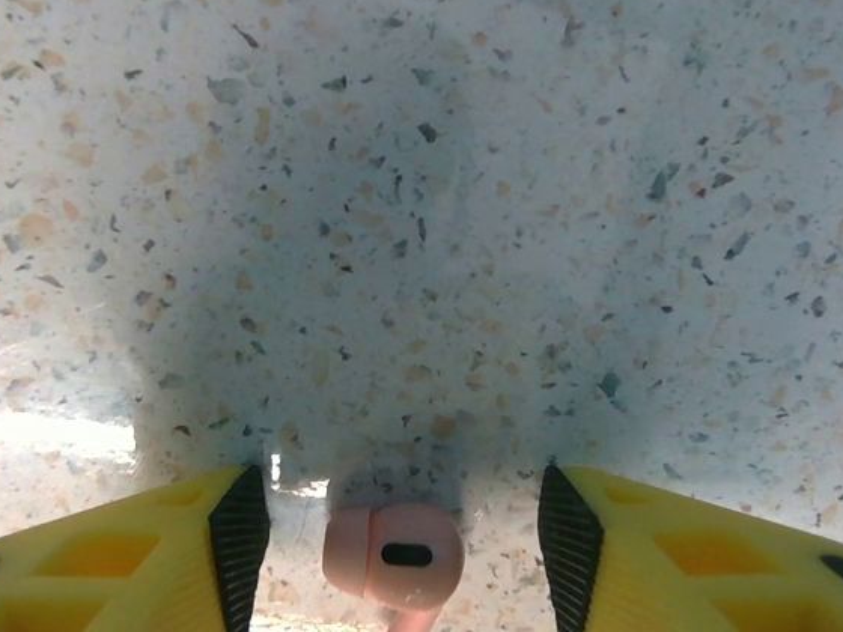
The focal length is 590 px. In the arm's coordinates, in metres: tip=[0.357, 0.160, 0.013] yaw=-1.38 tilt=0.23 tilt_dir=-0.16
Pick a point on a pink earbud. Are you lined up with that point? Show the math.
Pink earbud: pixel (393, 559)
Going straight down, the gripper lands at: (400, 495)
Gap right in the image ≈ -0.002 m
Gap up in the image ≈ -0.007 m
Image right, in the arm's axes = (cos(yaw), sin(yaw)) = (cos(-1.38), sin(-1.38)) = (0.190, -0.982)
Image up, in the arm's axes = (-sin(yaw), cos(yaw)) = (0.982, 0.190)
Move = gap right × image right + gap up × image up = -0.002 × (0.190, -0.982) + (-0.007) × (0.982, 0.190) = (-0.007, 0.001) m
New position = tip + move = (0.357, 0.160) + (-0.007, 0.001) = (0.350, 0.161) m
Distance to move = √((-0.007)² + 0.001²) = 0.007 m
Lined up (within 0.02 m)? 0.007 < 0.02, so yes
